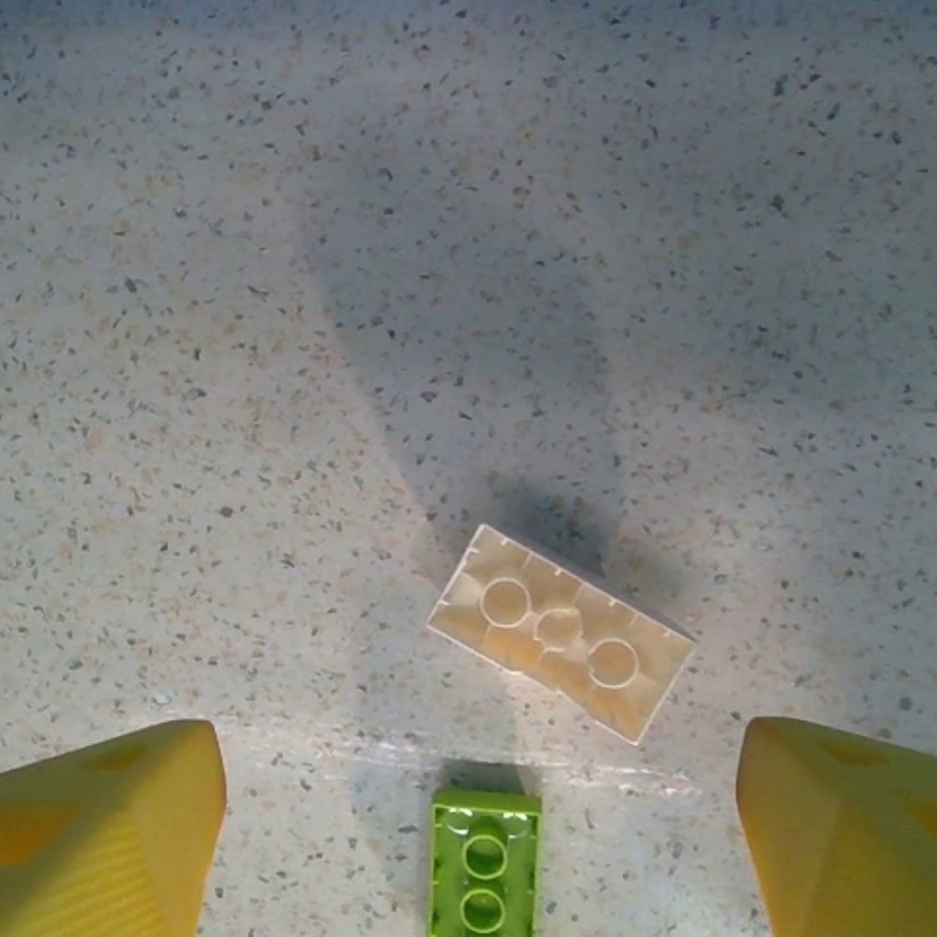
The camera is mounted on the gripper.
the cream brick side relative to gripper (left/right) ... Right.
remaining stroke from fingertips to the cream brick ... 0.09 metres.
